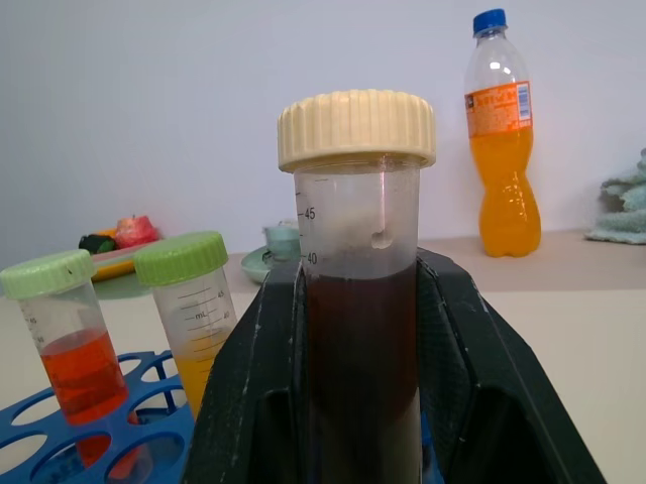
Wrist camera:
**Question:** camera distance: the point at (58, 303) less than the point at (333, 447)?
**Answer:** No

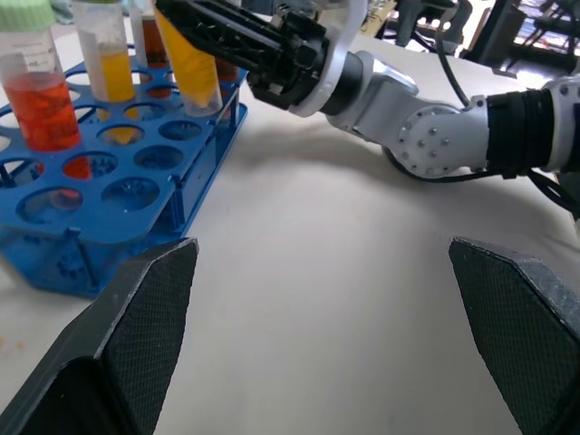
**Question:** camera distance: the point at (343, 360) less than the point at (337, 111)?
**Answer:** Yes

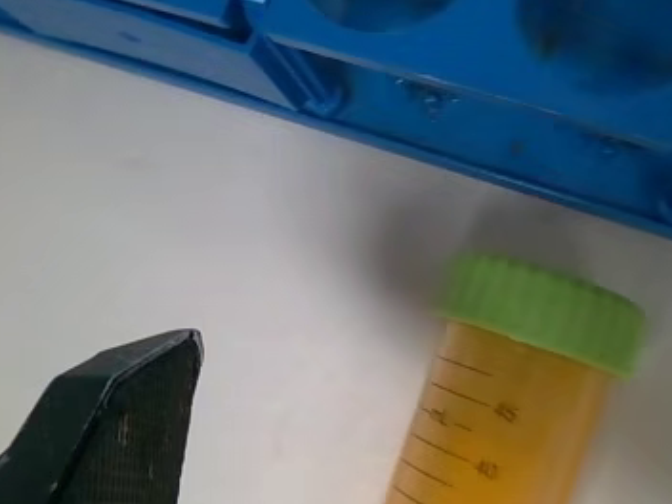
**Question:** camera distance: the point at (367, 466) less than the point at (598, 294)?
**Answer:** No

